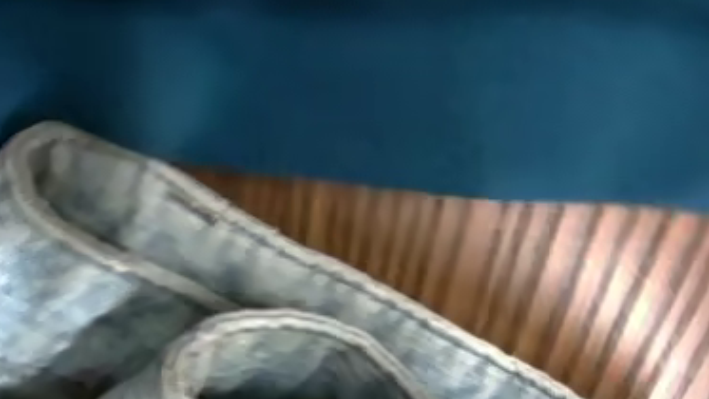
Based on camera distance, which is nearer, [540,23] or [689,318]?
[540,23]

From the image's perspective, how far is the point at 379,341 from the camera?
0.133 metres

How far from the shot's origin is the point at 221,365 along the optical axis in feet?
0.357

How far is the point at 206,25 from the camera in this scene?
0.107 metres

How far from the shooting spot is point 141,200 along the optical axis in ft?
0.378

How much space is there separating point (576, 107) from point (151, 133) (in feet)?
0.255

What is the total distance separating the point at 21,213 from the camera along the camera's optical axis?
0.099m

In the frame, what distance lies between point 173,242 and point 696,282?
11.2cm

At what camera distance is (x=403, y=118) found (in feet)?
0.379

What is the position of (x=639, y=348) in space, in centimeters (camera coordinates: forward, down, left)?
(14.9, 3.5, -6.6)

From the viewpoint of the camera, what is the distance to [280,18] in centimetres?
10.8

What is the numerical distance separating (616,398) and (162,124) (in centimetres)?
12.6

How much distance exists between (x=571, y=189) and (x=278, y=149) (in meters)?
0.056

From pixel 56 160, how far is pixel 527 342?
0.110 metres

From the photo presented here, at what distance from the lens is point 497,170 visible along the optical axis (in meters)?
0.120

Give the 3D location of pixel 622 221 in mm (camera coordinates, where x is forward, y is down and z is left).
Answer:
(133, 5, -55)

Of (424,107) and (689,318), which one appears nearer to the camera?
(424,107)

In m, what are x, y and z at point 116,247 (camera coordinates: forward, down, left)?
(0.114, 0.009, 0.046)

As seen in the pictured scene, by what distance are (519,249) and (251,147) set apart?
62mm

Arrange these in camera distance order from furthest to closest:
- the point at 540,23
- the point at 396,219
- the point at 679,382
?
the point at 679,382 → the point at 396,219 → the point at 540,23

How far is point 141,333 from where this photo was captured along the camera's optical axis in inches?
4.58

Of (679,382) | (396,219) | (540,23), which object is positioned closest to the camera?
(540,23)

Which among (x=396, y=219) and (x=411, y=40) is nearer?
(x=411, y=40)
